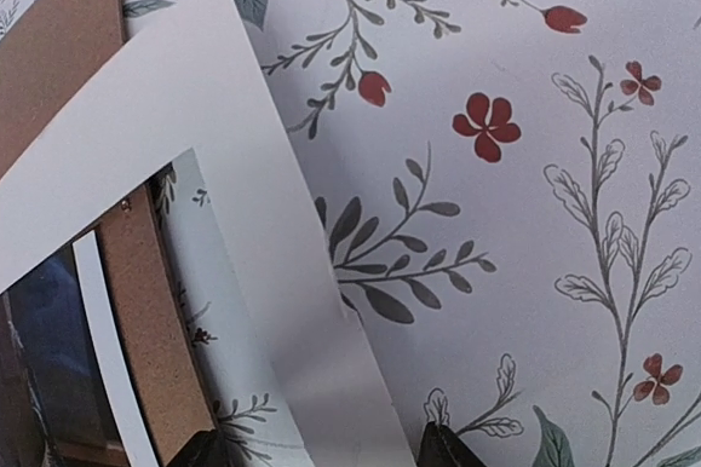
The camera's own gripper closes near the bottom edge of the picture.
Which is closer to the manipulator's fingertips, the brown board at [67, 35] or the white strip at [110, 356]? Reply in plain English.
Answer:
From the fingertips, the nearer of the brown board at [67, 35] and the white strip at [110, 356] is the white strip.
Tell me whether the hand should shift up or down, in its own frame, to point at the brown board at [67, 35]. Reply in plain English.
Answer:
In the tool frame, the vertical direction toward the brown board at [67, 35] is up.
